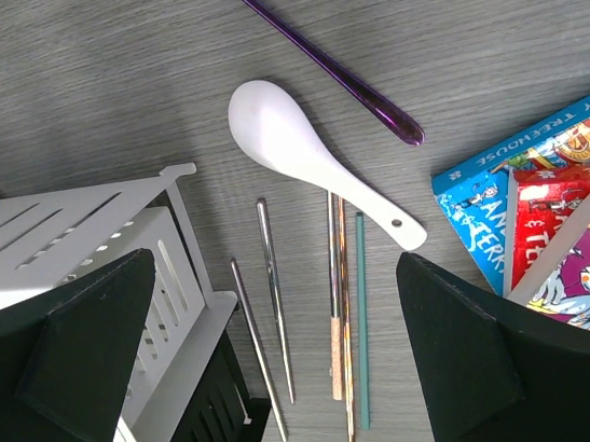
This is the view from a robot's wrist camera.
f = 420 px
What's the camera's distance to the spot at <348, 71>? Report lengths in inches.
8.6 in

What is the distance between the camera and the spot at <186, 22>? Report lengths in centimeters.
22.2 cm

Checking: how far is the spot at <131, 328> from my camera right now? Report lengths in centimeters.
12.7 cm

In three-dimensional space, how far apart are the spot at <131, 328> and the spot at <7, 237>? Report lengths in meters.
0.132 m

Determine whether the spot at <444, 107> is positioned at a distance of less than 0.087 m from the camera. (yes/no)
no

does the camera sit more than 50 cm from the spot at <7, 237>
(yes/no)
no

